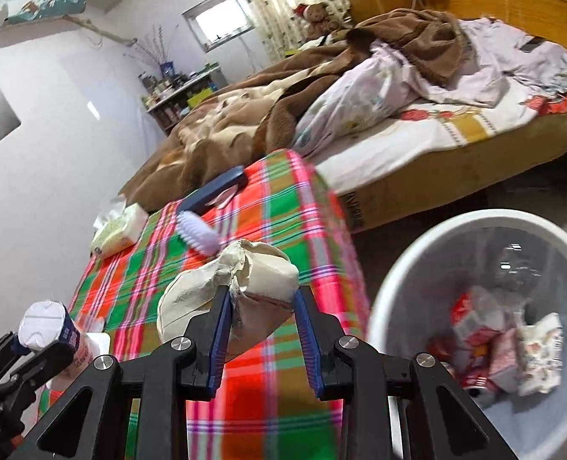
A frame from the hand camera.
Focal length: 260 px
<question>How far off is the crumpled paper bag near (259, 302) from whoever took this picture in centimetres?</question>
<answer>12.0</answer>
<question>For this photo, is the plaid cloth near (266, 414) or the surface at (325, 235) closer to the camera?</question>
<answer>plaid cloth near (266, 414)</answer>
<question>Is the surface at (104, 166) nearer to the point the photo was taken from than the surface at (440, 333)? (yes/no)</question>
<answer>no</answer>
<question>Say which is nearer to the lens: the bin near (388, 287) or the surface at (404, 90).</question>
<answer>bin near (388, 287)</answer>
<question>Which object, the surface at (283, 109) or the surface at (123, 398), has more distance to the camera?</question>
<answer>surface at (283, 109)</answer>
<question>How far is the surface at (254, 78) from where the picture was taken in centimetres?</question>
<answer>134.4</answer>
